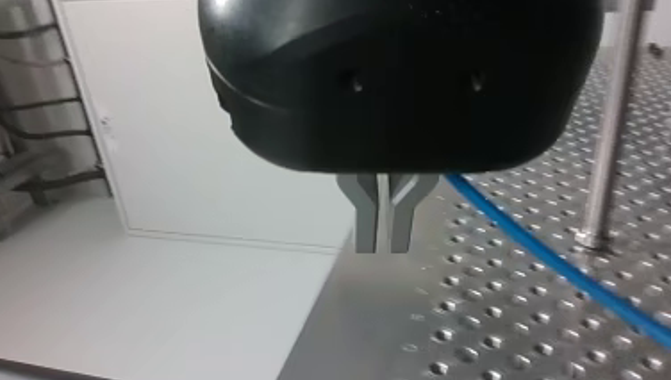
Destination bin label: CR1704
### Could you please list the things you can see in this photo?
In view are a black rounded gripper body with two grey fingers, a blue cable or tube, a metal surface with rows of holes, a metal rod, a white panel, a pale flat surface and some dark bars at the left.

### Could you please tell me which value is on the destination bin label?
The destination bin label reads CR1704.

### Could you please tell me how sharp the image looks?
Slightly soft and grainy.

### Camera-to-point @ [614, 116] range?
0.25 m

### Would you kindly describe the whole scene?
A black gripper body with two grey fingers hangs at the top centre of the view. To the right is a shiny metal surface covered in holes, with a metal rod standing on it and a blue cable or tube running across it. To the left are a white panel, a pale flat surface and some dark bars.

